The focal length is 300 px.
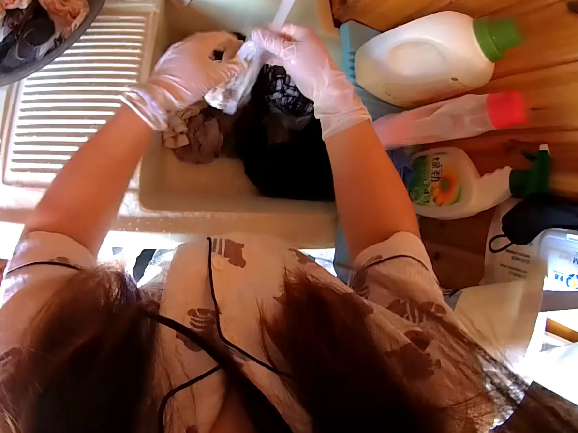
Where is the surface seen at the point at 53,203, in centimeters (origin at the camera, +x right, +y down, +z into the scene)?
(-22.6, -0.9, 22.3)

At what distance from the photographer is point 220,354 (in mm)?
178

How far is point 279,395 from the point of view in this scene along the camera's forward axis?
0.154 metres

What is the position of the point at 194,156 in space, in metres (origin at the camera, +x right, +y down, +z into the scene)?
(-0.191, -0.123, 0.575)

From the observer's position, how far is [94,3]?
257 millimetres

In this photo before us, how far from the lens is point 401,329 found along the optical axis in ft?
0.721

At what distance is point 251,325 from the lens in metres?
0.221

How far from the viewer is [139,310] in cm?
17.7

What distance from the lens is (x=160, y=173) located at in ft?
1.860

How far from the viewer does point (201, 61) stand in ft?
0.971

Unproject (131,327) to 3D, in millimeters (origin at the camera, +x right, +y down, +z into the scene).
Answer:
(-95, 73, 159)

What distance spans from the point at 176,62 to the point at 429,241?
0.528 meters

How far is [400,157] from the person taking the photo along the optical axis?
0.510 meters

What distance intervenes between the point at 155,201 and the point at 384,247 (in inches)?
18.00

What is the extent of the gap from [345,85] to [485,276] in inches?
13.86
